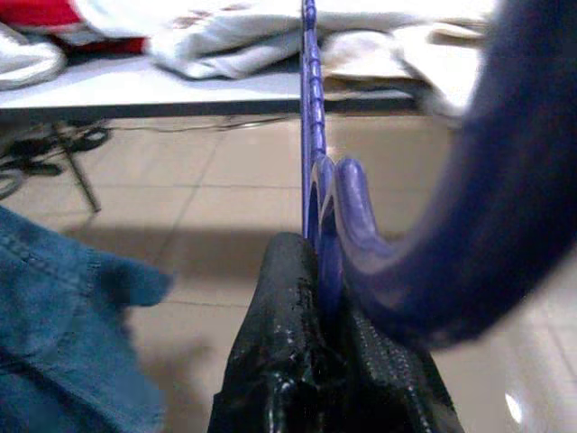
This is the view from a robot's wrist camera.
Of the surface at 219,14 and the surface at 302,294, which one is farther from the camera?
Looking at the surface at 302,294 and the surface at 219,14, the one further back is the surface at 219,14.

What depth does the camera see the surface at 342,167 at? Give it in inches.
The picture puts the surface at 342,167 at a depth of 2.9 in.

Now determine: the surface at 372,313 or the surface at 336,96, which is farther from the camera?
Between the surface at 372,313 and the surface at 336,96, the object deeper in the scene is the surface at 336,96.

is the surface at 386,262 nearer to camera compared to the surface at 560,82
no

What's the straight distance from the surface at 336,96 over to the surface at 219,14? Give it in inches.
Measured in 3D, the distance from the surface at 336,96 to the surface at 219,14 is 6.3 in.

